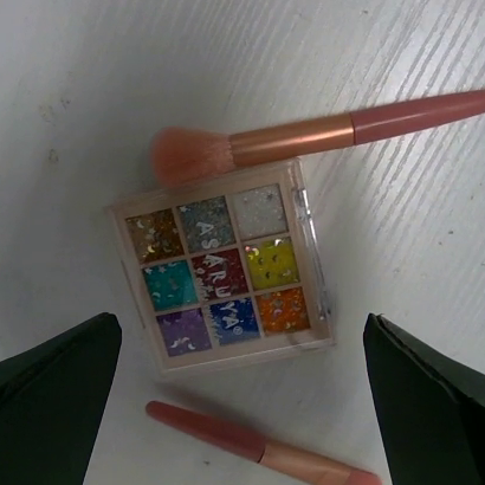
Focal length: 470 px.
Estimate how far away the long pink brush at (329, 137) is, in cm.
15.7
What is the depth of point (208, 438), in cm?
18.9
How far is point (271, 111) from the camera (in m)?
0.15
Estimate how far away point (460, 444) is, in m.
0.08
